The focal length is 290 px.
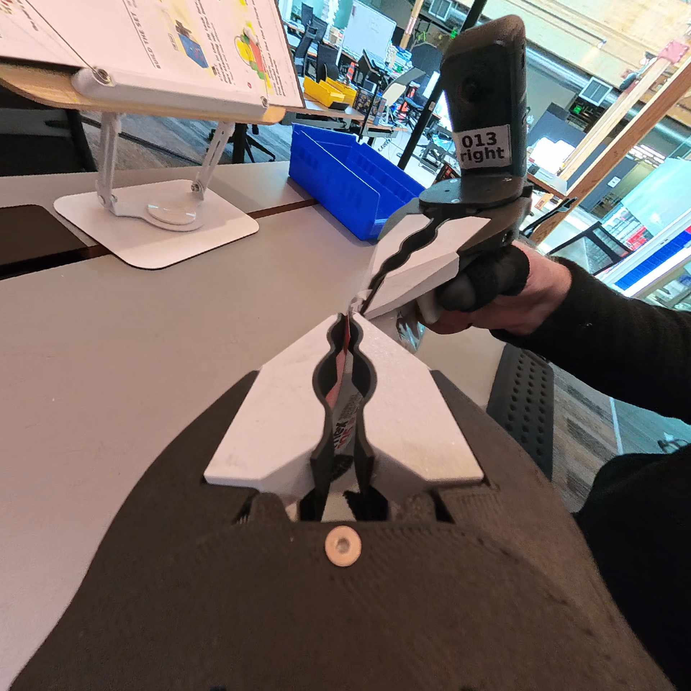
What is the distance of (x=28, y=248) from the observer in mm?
316

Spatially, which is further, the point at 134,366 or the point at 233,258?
the point at 233,258

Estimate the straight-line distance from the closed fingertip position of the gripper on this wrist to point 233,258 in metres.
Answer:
0.345

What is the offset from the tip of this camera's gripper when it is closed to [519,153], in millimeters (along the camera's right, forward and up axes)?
(121, 50, 118)

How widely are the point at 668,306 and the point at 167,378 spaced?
456.6 centimetres

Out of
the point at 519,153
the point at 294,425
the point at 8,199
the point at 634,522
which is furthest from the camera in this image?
the point at 8,199

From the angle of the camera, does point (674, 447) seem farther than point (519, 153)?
Yes

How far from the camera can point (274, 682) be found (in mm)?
37

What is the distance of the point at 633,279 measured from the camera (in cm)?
428.1

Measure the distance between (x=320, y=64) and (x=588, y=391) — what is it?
13.841 ft

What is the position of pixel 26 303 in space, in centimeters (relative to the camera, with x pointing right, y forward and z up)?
(-30.7, 27.9, 4.0)

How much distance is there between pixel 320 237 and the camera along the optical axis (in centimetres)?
56.5

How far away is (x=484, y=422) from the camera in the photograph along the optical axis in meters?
0.077

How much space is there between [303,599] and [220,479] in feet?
0.100

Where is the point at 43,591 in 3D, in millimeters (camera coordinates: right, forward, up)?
(-183, 175, -149)

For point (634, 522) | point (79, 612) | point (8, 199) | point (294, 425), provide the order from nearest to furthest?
point (79, 612) → point (294, 425) → point (634, 522) → point (8, 199)

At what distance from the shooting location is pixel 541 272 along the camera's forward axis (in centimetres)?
22.5

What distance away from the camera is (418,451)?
69 millimetres

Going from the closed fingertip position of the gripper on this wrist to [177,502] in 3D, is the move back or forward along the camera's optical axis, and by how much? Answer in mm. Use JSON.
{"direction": "back", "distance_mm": 92}

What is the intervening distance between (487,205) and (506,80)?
6.5 cm

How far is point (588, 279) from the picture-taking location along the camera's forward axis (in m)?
0.256

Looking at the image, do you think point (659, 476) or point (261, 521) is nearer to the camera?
point (261, 521)

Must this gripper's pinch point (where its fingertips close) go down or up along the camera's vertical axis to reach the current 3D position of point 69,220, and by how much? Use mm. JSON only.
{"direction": "up", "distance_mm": 139}

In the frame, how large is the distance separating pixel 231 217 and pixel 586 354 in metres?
0.525

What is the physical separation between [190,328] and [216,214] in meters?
0.251

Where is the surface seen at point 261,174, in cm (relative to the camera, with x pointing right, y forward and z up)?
(-18.7, 64.2, 38.0)

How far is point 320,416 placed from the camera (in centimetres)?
7.9
